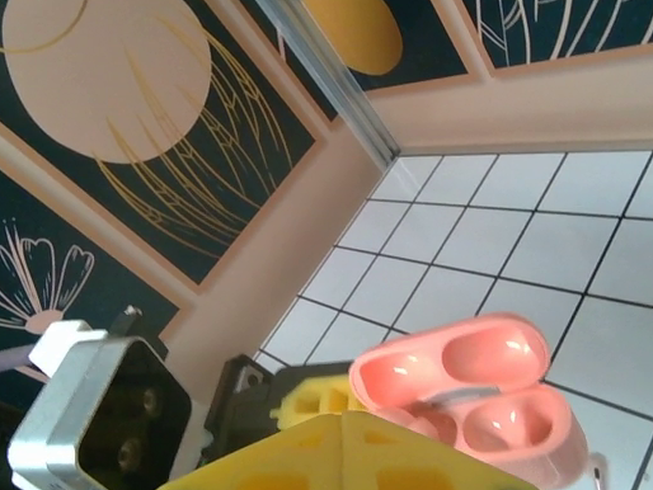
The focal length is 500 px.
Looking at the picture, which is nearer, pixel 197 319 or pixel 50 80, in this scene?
pixel 50 80

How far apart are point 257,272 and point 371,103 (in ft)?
1.136

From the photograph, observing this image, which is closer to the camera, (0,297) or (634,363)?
(634,363)

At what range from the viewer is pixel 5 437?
19.4cm

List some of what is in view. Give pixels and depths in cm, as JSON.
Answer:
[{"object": "case", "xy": [498, 409], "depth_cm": 13.9}]

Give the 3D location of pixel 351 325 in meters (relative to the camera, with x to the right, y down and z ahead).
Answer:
(0.033, 0.107, 0.664)

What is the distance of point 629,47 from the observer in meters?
0.515

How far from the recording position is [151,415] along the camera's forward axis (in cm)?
15.2

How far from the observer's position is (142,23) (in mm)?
666

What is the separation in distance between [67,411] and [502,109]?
68.1 cm

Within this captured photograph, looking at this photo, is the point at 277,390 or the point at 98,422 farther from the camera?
the point at 277,390

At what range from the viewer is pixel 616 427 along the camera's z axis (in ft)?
1.300

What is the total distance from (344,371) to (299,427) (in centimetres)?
9.7

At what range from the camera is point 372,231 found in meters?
0.772

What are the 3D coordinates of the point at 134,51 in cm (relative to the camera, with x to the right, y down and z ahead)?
(-25.3, -25.5, 66.3)

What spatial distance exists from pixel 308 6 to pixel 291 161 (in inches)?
9.21

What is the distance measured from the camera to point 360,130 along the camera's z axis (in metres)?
0.886

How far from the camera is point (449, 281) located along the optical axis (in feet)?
2.001
